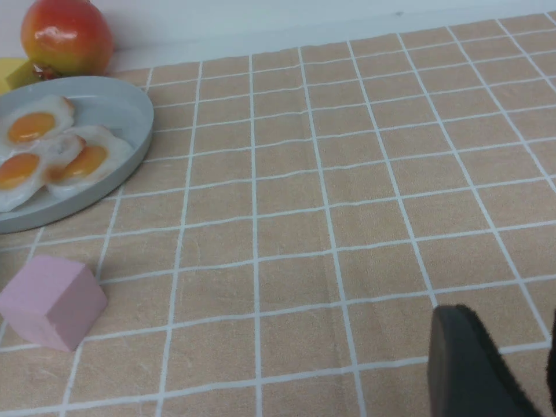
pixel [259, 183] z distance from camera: 36.9 cm.
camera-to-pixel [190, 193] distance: 37.0 cm.
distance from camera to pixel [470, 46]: 47.5 cm.
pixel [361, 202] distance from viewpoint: 34.1 cm.
